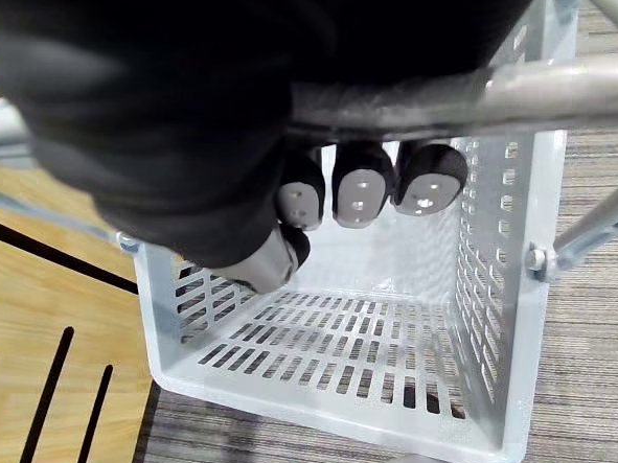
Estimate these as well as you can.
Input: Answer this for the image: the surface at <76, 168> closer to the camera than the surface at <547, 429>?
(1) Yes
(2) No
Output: 1
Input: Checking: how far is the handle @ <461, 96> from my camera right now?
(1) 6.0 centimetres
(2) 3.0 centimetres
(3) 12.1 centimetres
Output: 1
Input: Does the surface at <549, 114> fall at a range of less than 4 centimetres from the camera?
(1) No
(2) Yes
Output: 1
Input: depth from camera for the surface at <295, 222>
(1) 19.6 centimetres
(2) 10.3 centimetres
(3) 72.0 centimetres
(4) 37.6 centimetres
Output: 2
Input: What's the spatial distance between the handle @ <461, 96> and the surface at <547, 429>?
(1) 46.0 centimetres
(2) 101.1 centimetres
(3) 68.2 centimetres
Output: 3
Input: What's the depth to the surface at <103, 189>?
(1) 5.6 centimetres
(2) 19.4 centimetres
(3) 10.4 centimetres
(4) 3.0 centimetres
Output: 1
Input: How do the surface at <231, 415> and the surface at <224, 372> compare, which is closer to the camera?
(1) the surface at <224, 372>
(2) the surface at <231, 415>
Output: 1
